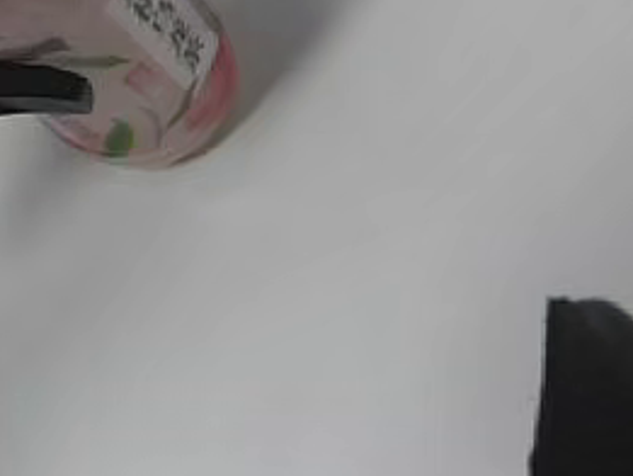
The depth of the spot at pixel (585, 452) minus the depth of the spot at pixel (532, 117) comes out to -10.2 inches.
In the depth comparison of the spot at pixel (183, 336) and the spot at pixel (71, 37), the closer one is the spot at pixel (71, 37).
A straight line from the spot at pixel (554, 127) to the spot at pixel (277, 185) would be 3.5 inches long.
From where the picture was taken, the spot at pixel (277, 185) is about 15.0 inches away.
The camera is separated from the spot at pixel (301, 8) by 15.4 inches.
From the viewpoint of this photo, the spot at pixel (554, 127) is 14.5 inches away.
